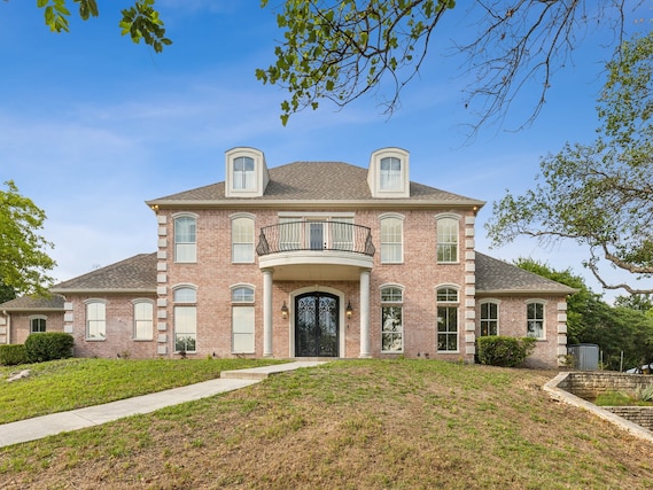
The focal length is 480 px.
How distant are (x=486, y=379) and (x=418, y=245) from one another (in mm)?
6659

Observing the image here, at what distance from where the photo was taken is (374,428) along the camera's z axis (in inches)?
281

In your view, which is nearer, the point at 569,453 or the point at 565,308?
the point at 569,453

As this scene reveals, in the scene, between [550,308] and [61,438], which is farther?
[550,308]

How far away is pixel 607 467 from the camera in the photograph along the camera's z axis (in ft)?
23.6

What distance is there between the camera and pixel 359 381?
33.6 feet

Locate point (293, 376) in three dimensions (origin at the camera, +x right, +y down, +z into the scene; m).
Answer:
(-0.74, 2.92, 10.50)

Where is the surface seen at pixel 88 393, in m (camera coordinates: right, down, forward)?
(-4.88, 3.04, 9.60)

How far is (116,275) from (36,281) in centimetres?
518

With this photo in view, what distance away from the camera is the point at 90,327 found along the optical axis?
1811 cm

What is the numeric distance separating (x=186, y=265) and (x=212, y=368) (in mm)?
6487

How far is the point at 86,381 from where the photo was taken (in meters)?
10.8

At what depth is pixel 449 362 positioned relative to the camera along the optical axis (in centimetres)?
1691

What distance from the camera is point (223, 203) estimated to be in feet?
58.1

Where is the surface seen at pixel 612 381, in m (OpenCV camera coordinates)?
(9.23, 4.41, 15.70)

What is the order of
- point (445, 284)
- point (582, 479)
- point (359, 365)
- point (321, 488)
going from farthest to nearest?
point (445, 284), point (359, 365), point (582, 479), point (321, 488)

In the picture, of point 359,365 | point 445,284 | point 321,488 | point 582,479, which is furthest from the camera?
point 445,284

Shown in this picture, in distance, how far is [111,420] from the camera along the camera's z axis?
7.40 m

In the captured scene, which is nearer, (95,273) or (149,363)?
(149,363)

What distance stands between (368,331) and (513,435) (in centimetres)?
919

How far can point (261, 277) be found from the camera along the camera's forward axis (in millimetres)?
17783

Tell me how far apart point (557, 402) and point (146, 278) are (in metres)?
15.0

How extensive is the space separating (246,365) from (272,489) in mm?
8028
